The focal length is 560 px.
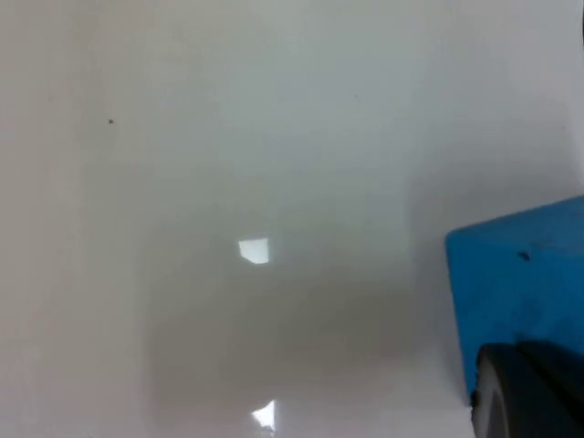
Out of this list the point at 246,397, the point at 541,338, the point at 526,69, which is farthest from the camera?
the point at 526,69

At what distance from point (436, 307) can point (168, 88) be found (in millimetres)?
96

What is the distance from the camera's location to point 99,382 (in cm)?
13.1

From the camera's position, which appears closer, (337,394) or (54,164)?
(54,164)

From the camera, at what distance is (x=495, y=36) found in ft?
0.55

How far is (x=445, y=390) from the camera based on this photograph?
0.547 ft

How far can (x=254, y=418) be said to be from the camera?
14.6cm

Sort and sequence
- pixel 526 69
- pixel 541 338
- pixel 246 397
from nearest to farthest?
1. pixel 541 338
2. pixel 246 397
3. pixel 526 69

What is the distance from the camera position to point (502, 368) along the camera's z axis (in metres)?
0.10

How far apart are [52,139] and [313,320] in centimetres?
7.8

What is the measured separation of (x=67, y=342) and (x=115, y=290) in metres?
0.01

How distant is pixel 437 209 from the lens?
0.16m

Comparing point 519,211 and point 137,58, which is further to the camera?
point 519,211

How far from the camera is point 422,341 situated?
0.534ft

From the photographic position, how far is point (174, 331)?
0.14 metres

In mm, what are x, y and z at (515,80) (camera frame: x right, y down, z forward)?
(66, -45, 171)

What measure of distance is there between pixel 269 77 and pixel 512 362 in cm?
8.8

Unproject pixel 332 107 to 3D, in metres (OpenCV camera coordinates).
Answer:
(0.010, -0.033, 0.150)

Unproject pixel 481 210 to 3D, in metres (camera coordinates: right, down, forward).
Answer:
(0.055, -0.006, 0.167)

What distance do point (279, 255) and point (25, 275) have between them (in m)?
0.06

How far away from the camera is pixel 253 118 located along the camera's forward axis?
142mm

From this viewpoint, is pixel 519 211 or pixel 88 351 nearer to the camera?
pixel 88 351
